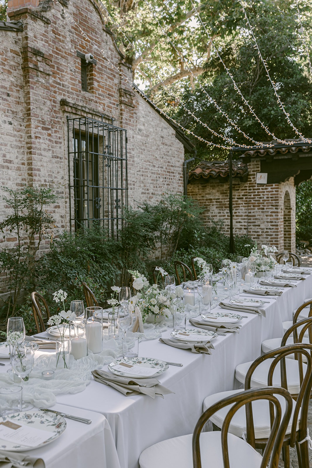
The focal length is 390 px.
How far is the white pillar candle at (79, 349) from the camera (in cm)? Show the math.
Edge pixels: (78, 337), (78, 359)
Physical span across the line of sight ≈ 11.5 cm
Apparent span = 359 - 337 = 22 px
Depth = focal length × physical span / apparent span = 390 × 11.5 / 22 = 203.9 cm
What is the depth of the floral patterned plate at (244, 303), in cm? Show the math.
Edge pixels: (229, 300), (264, 303)
Physical span across the line of sight ≈ 30.5 cm
Apparent span = √((264 - 229)² + (303 - 300)²) = 35 px
Depth = focal length × physical span / apparent span = 390 × 30.5 / 35 = 339.9 cm
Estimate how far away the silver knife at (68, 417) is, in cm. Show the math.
Edge pixels: (39, 409), (91, 422)
Physical span across the line of sight ≈ 20.4 cm
Apparent span = √((91 - 39)² + (422 - 409)²) = 54 px
Depth = focal length × physical span / apparent span = 390 × 20.4 / 54 = 147.3 cm
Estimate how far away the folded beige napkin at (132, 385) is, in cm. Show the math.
Edge pixels: (95, 380), (172, 392)
Physical span across the line of sight ≈ 35.2 cm
Apparent span = √((172 - 95)² + (392 - 380)²) = 78 px
Depth = focal length × physical span / apparent span = 390 × 35.2 / 78 = 176.0 cm
